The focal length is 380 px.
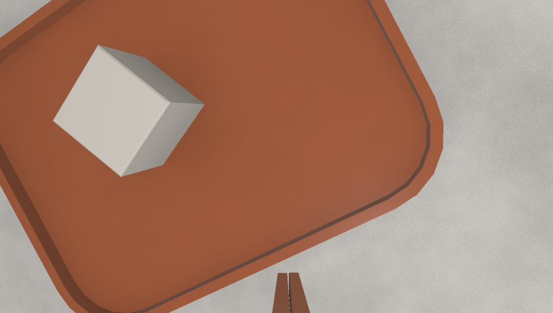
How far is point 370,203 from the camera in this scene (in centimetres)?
19.0

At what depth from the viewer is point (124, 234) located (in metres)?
0.217

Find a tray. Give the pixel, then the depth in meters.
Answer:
(246,167), 0.200 meters

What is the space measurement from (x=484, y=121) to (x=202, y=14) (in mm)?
147

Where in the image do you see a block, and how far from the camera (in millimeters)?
(127,111), 164 millimeters

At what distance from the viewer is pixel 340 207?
0.632ft

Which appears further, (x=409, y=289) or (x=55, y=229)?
(x=55, y=229)

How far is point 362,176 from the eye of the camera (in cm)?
18.9

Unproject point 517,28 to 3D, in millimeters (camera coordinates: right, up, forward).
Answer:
(108, 57, 172)

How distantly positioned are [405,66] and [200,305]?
166 millimetres

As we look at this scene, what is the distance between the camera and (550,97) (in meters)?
0.173

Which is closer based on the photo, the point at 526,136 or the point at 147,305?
the point at 526,136

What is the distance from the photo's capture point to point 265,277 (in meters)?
0.208

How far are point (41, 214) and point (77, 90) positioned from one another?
0.100 meters

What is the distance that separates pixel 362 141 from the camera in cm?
18.7

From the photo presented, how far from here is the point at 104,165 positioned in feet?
0.704

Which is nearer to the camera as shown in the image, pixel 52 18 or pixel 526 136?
pixel 526 136

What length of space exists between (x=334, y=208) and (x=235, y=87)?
0.079 m

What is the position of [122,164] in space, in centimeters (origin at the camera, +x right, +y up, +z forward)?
(-6.7, -0.4, 16.7)
